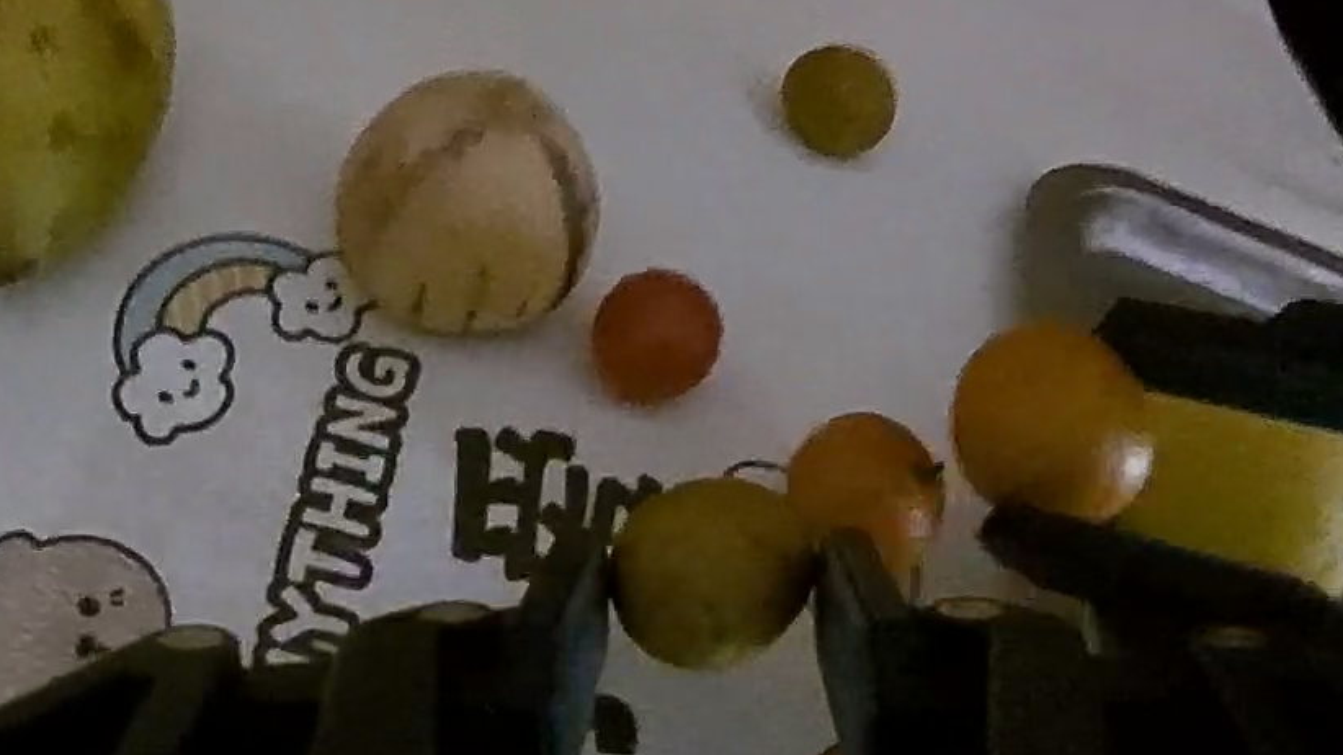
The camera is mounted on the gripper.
Is the width of the round melon greater than 20 mm?
1. No
2. Yes
-> 2.
right or left: where does the mango have to go to get to the round melon?
1. left
2. right
-> 2.
In the picture, does the path from the mango to the round melon go down or up?
1. up
2. down
-> 2.
